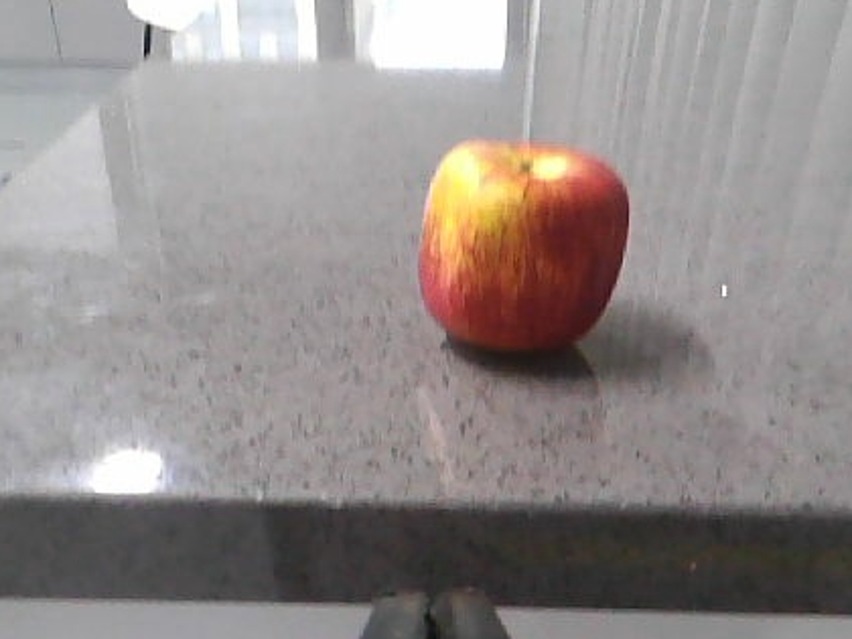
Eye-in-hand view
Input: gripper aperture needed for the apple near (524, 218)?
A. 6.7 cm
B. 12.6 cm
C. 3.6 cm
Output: A
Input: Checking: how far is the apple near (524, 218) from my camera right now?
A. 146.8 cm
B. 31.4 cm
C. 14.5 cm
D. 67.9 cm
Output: B
